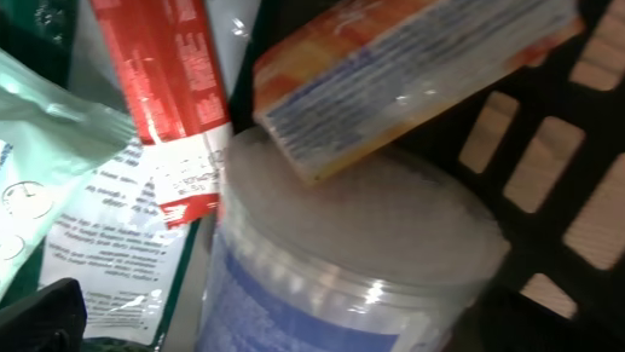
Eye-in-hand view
Seen from the camera, the surface at 544,111 lies at a depth of 11.3 cm.
The z-distance from the camera to the surface at 445,10 is 8.4 cm.
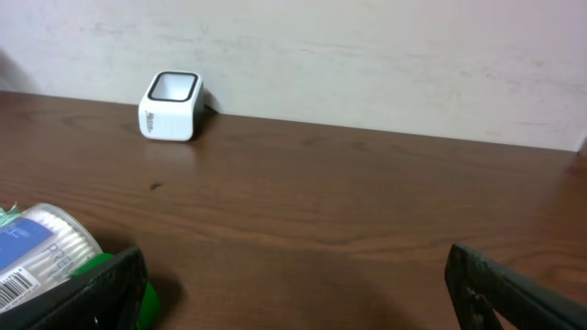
Seen from the camera, the surface at 264,295 lies at a depth of 27.0 cm.
The z-distance from the camera to the surface at 543,132 is 59.0 cm.
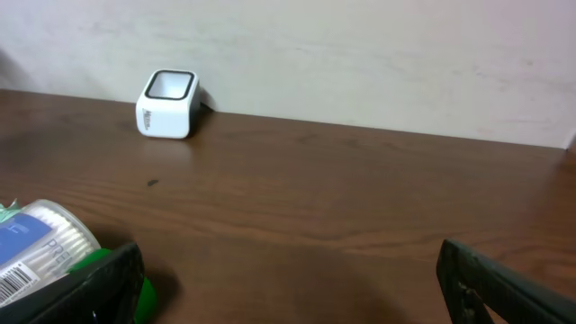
Seen from the camera, the surface at 178,20 lies at a depth of 53.7 cm.
The z-distance from the camera to the surface at 571,83 is 53.9 cm.
